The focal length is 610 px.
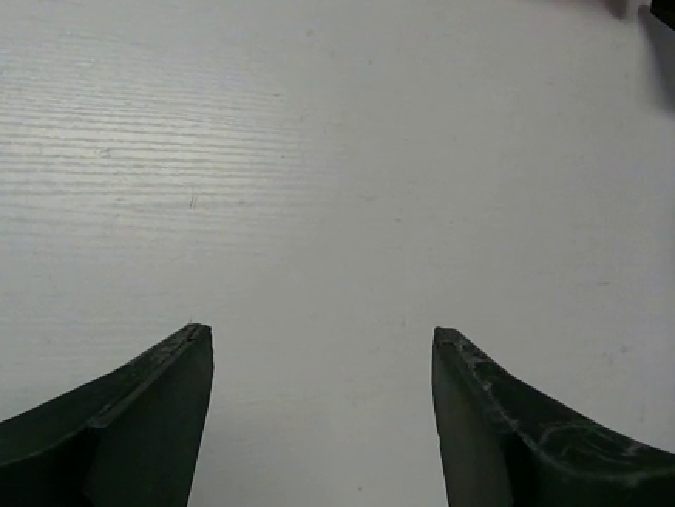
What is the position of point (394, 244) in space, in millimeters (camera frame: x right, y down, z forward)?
(35, -5, 372)

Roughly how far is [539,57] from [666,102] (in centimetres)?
13.0

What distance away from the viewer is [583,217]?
43.5 centimetres

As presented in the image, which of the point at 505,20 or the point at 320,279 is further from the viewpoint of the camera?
the point at 505,20

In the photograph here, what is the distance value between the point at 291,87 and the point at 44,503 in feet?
1.012

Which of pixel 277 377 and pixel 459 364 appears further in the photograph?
pixel 277 377

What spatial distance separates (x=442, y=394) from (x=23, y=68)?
26.9 centimetres

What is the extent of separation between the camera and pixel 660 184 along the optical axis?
46.9 cm

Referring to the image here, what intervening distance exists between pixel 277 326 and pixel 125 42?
169 millimetres

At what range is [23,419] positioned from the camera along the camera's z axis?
0.088 metres

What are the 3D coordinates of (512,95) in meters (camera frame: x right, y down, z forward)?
(0.119, -0.107, 0.414)

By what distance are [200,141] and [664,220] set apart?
14.20 inches

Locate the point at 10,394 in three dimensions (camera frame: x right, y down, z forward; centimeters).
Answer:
(-15.6, 6.7, 28.6)

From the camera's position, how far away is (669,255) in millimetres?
470

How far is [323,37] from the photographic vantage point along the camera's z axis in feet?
1.178

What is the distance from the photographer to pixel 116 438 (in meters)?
0.087

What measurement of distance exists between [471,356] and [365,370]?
0.816 feet

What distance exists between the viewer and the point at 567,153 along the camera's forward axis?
432 millimetres

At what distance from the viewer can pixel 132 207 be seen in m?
0.312

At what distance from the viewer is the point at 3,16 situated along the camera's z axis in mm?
292

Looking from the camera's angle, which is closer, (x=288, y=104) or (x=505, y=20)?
(x=288, y=104)

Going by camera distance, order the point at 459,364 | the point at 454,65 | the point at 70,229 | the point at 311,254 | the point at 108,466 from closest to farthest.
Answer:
the point at 108,466 < the point at 459,364 < the point at 70,229 < the point at 311,254 < the point at 454,65

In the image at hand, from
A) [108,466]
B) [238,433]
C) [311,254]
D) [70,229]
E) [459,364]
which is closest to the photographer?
[108,466]
